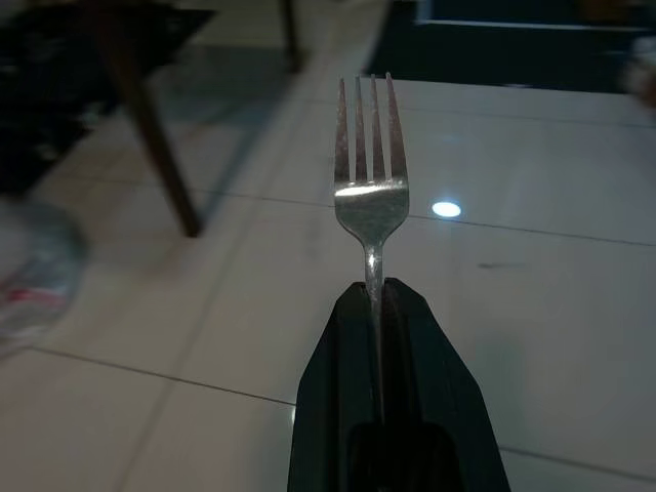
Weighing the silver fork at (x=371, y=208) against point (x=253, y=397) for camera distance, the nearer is the silver fork at (x=371, y=208).
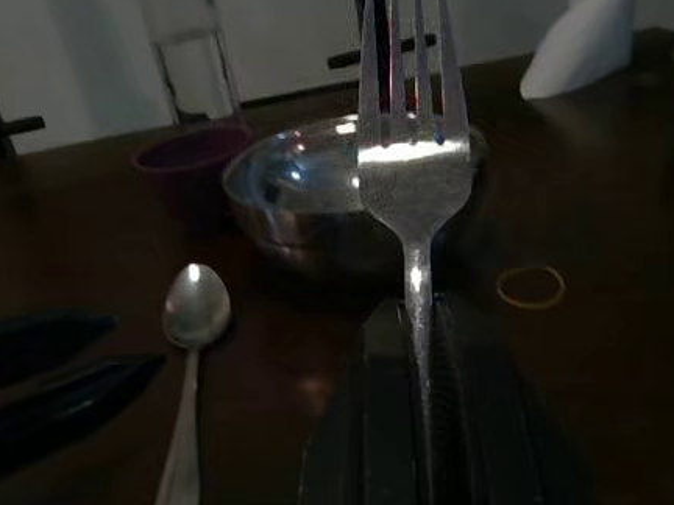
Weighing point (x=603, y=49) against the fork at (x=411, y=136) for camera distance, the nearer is the fork at (x=411, y=136).
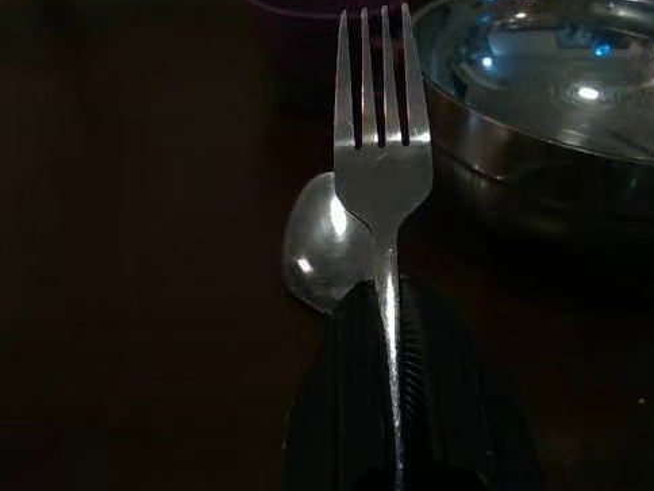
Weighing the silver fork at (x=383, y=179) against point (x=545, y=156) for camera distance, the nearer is the silver fork at (x=383, y=179).
